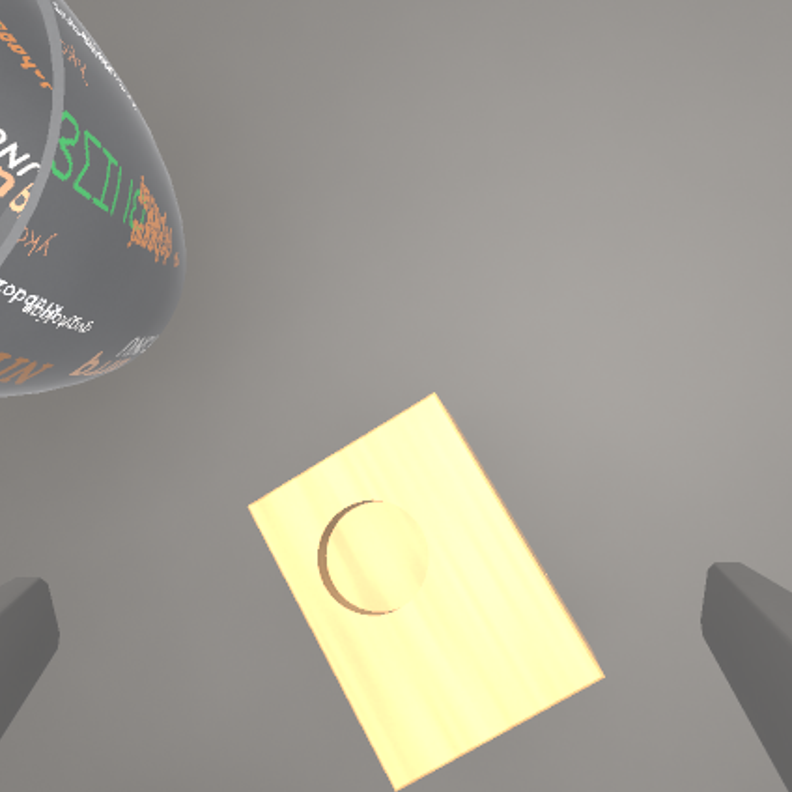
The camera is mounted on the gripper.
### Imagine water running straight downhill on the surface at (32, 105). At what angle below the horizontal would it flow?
72°

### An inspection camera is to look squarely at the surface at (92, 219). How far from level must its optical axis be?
4°

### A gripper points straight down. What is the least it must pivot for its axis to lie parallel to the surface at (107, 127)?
3°

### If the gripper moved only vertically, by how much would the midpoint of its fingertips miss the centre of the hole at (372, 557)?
1 cm

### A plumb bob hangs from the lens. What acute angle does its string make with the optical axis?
15°

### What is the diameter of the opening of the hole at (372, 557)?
2 cm

